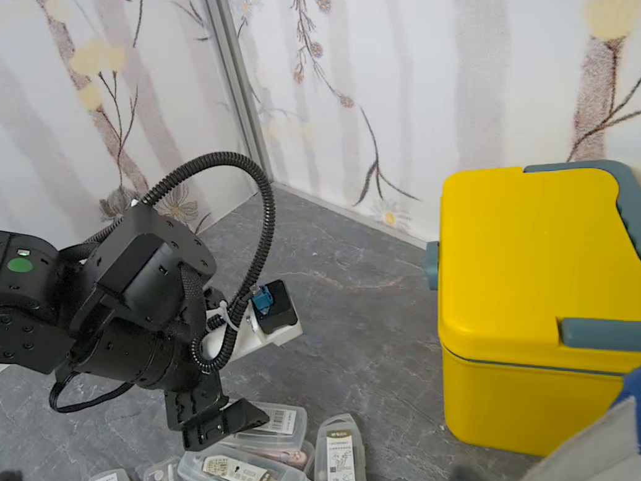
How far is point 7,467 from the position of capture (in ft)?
1.494

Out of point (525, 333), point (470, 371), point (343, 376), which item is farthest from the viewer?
point (343, 376)

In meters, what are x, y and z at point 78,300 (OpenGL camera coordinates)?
(-0.157, -0.036, -0.243)

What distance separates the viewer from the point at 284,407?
0.441m

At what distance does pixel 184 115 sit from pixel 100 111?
0.157 m

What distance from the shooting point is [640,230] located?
39.1cm

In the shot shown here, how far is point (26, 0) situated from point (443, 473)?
0.747 meters

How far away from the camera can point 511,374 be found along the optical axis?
345 millimetres

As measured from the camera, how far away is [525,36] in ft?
1.519

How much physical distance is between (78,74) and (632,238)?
2.290 feet

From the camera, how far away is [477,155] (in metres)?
0.556

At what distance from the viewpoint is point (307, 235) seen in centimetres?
72.5

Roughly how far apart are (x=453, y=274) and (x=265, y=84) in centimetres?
52.2

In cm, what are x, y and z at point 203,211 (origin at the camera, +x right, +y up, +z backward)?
(-24.8, 5.8, -84.9)

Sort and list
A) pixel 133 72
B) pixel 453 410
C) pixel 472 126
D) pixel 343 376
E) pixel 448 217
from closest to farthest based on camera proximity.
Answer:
pixel 453 410 < pixel 448 217 < pixel 343 376 < pixel 472 126 < pixel 133 72

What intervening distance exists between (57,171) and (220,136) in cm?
31.9

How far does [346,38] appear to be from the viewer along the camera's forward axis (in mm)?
601

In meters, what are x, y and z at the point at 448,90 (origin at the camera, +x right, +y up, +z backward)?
(0.140, 0.161, -0.541)

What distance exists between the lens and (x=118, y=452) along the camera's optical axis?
17.96 inches

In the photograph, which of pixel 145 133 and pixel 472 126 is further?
pixel 145 133

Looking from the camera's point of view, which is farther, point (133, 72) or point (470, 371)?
point (133, 72)

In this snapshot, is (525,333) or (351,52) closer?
(525,333)

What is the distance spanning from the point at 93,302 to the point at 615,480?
276 mm
